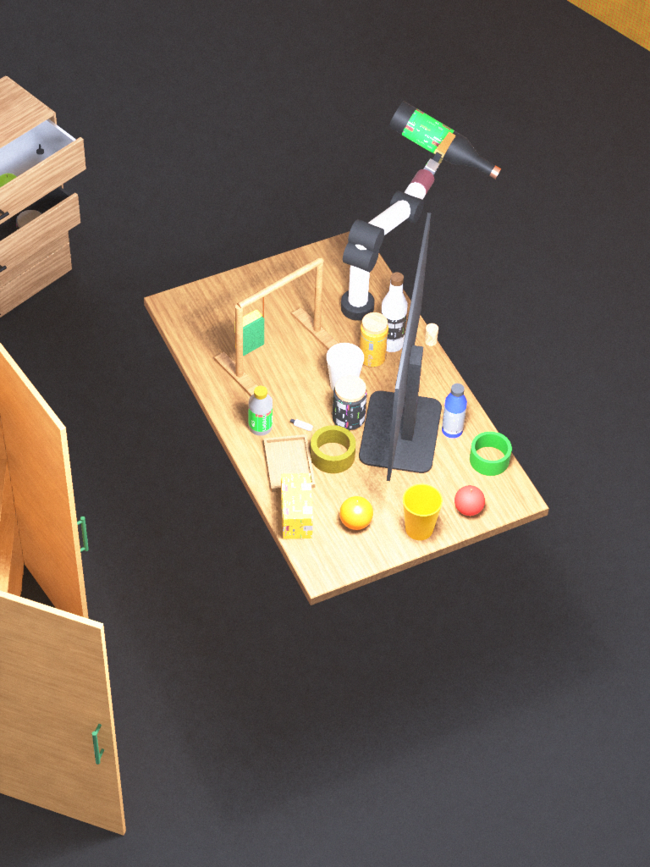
distance from camera to the box seen at column 296, row 505, in m? Roughly is fine. Tell me briefly. Depth: 4.3 m.
Between the spot at column 155, row 196 and the sponge seen at column 252, row 332, which is further from where the shot was taken? Tell me briefly. The spot at column 155, row 196 is further away.
Not the pixel distance, the real one: how far is the sponge seen at column 252, row 332 from the jar seen at column 349, row 402, in m? Roughly is fine. Tell me briefly. Somewhere around 0.3 m.
